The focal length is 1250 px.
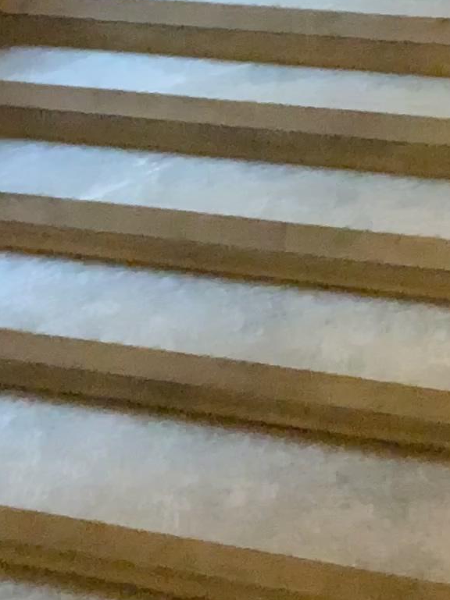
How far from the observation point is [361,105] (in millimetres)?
2826

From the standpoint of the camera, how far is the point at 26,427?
7.79ft

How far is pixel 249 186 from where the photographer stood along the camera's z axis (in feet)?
8.87

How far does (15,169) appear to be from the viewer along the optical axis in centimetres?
278

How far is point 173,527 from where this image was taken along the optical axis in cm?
211

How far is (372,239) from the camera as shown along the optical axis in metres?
2.52

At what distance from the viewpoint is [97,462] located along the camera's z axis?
226 cm

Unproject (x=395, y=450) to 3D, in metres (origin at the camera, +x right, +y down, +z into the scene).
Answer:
(0.31, 0.27, 2.31)

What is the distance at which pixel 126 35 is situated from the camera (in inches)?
122

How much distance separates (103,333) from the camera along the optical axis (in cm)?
242
